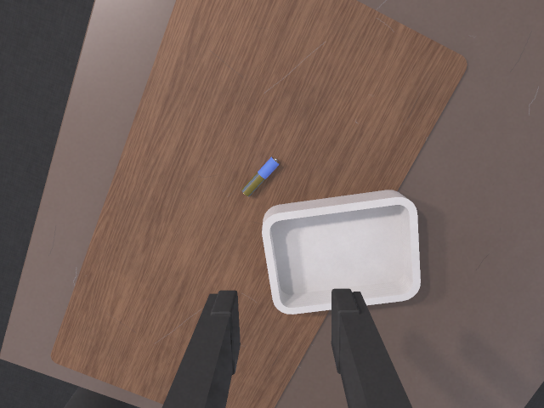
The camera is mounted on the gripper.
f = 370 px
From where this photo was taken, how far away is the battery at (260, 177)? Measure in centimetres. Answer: 35.0 centimetres
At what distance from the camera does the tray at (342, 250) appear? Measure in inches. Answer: 14.8 inches
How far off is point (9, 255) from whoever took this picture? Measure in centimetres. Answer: 135.4 centimetres
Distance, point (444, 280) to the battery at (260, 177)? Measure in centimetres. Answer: 22.3 centimetres
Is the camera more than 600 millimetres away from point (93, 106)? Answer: no
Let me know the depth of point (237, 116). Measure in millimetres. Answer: 346 millimetres
